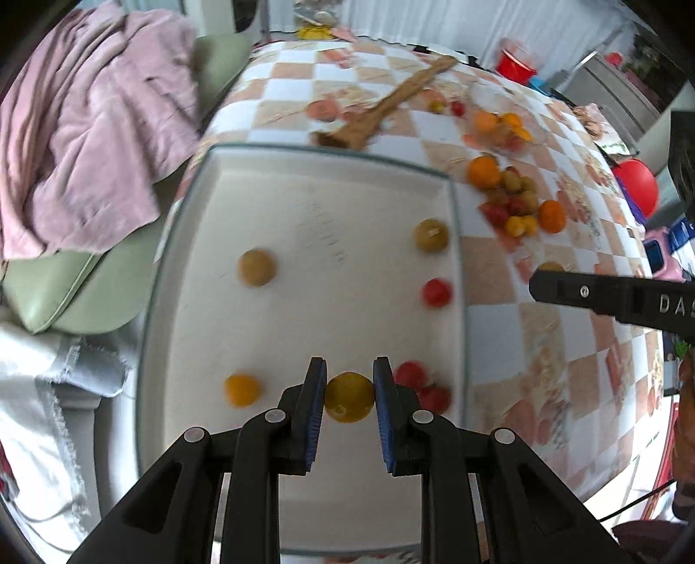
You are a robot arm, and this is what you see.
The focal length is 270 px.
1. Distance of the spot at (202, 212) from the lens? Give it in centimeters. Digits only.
19.2
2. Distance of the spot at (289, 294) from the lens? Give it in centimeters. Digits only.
18.5
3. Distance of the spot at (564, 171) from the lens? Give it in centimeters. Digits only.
29.6
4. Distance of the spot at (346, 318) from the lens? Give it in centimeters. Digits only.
18.5
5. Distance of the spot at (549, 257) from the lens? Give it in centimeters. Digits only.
23.5
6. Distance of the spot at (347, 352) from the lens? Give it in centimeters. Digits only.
17.9
